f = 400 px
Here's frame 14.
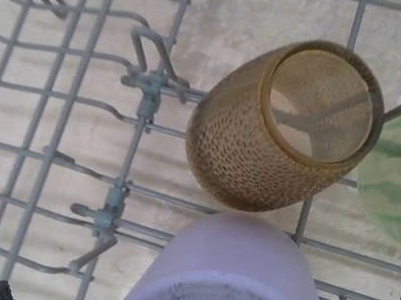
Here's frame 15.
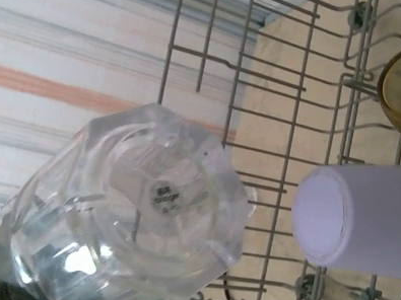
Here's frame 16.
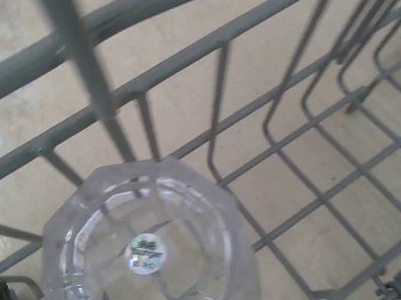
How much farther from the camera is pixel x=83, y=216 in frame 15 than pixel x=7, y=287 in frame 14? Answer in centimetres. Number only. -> 3
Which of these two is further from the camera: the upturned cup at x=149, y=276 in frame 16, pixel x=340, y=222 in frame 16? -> pixel x=340, y=222 in frame 16
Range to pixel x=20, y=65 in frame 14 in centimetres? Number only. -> 31
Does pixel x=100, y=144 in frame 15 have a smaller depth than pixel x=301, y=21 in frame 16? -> yes
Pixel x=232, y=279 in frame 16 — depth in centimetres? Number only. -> 12
